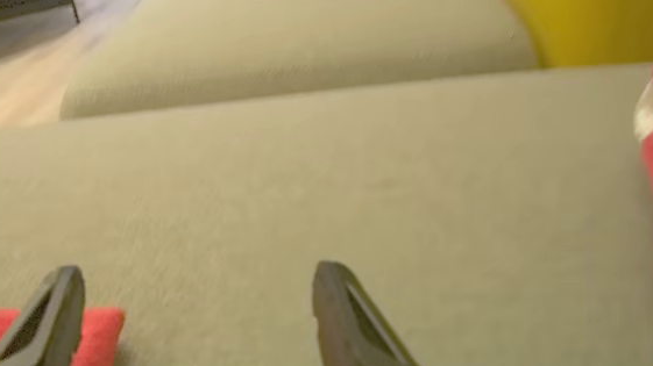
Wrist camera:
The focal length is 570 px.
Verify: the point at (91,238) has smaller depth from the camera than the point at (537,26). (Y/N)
Y

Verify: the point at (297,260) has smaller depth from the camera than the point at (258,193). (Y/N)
Y

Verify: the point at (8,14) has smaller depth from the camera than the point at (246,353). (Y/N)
N

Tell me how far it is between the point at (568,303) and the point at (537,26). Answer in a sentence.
It's about 469 mm.

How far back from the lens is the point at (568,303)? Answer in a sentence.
It's roughly 239 mm from the lens.

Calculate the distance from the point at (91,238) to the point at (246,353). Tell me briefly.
About 121 mm apart.

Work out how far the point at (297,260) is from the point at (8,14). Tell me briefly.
Looks like 2225 mm.

